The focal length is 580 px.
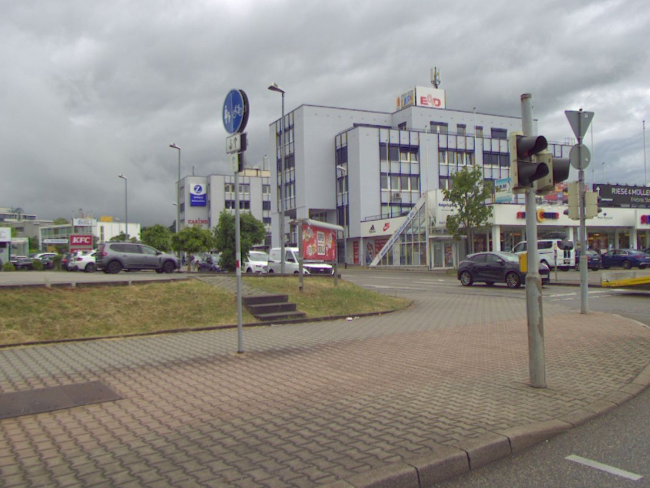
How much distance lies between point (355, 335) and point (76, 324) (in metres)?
4.55

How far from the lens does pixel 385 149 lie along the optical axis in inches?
2382

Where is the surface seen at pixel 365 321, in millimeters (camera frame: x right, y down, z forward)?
(753, 1411, 11094)

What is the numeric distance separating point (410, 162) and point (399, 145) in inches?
81.6

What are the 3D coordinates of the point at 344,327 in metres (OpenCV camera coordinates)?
(0.34, 1.41, 10.35)

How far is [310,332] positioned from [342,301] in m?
3.36

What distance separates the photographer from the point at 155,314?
1022 cm

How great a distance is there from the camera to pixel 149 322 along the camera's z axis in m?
9.95

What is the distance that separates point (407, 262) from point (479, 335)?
37.4m

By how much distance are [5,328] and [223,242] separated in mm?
17923

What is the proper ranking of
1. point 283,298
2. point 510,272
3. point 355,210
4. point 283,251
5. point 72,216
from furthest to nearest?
point 72,216
point 355,210
point 510,272
point 283,251
point 283,298

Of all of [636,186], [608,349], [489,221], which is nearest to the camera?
[608,349]

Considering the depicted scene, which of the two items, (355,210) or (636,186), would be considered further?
(355,210)

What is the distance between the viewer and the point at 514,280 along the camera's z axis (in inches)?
966

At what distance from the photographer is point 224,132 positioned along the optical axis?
26.1ft

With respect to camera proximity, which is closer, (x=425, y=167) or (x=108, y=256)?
(x=108, y=256)

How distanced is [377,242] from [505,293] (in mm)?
39495

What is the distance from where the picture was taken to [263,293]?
38.2 feet

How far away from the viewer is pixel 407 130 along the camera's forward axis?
61727 millimetres

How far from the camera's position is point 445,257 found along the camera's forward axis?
44.9m

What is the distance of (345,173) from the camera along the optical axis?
6198cm

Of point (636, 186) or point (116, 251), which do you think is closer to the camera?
point (116, 251)

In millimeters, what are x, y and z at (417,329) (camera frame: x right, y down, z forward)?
(1577, 1408, 10059)
